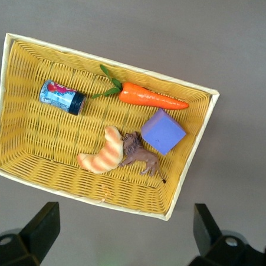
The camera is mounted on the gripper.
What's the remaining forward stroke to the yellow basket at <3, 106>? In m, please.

roughly 0.277 m

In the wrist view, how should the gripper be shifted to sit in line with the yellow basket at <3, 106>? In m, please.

0.253 m to the left / 0.063 m up

